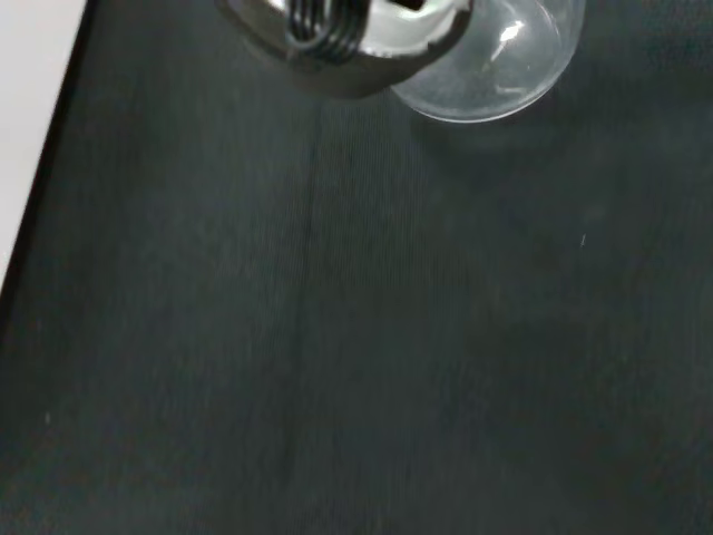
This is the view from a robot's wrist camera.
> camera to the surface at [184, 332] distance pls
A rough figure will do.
0.16 meters
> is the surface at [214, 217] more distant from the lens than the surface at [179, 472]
yep
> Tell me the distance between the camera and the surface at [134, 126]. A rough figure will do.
0.20 meters
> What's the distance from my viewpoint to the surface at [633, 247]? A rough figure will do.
0.15 meters
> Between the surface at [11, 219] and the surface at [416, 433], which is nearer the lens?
the surface at [416, 433]
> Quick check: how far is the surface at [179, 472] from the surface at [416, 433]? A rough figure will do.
0.05 meters
